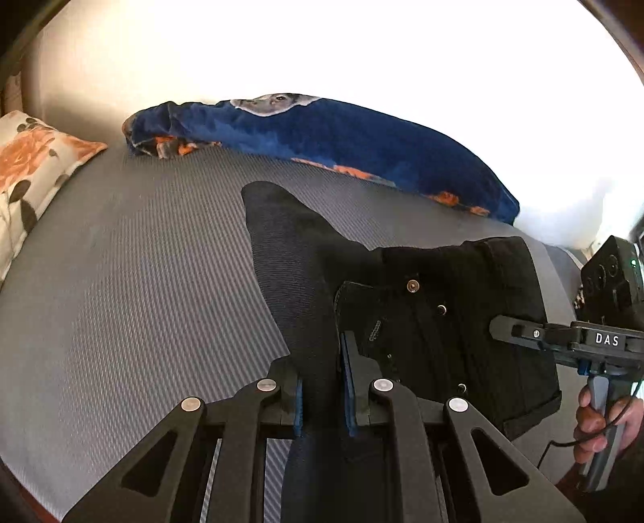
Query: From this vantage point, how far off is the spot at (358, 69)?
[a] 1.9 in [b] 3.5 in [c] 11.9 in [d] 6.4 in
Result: c
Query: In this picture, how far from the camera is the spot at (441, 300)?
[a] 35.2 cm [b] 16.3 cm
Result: b
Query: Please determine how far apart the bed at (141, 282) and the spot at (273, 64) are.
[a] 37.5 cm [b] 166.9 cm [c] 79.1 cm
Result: a
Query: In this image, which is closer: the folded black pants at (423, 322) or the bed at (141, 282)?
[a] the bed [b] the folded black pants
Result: b
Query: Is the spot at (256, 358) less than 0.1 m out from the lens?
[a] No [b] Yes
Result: a
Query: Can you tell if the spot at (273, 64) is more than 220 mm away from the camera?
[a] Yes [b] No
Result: a
